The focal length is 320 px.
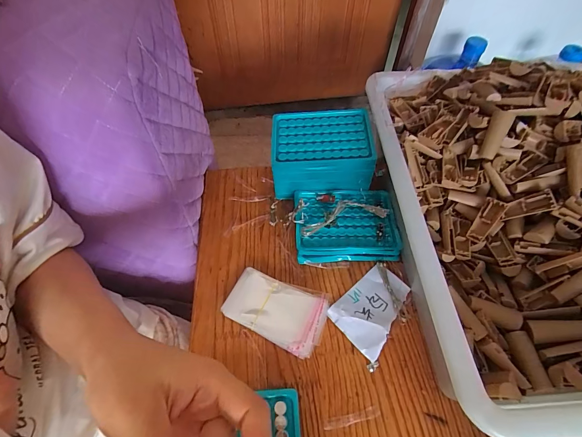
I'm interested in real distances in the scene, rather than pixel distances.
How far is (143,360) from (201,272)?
0.761 ft

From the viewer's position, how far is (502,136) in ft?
1.068

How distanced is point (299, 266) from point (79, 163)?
259 mm

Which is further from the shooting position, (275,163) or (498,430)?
(275,163)

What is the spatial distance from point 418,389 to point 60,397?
33.1 cm

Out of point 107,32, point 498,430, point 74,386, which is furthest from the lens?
point 74,386

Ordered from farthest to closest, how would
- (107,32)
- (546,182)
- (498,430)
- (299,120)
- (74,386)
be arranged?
(299,120) → (546,182) → (74,386) → (107,32) → (498,430)

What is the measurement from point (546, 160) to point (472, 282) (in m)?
0.151

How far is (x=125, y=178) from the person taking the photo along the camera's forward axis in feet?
1.008

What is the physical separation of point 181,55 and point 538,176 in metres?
0.416

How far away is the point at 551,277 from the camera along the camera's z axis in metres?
0.305

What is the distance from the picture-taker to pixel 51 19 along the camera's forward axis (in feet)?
0.877

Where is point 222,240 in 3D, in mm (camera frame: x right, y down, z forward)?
(-92, 30, 424)

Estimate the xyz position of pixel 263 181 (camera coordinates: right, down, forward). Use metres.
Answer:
(-0.041, -0.056, 0.476)

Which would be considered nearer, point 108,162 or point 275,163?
point 108,162

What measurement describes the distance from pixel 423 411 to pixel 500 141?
28.5 cm

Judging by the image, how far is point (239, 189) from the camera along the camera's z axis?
0.469 meters

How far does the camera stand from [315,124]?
426 mm

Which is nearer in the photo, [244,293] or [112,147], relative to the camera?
[112,147]

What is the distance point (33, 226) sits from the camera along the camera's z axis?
0.266 meters

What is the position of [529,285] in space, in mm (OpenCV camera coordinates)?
(239, 67, 315)

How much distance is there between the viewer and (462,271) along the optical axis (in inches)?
12.73

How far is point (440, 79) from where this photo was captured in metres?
0.402
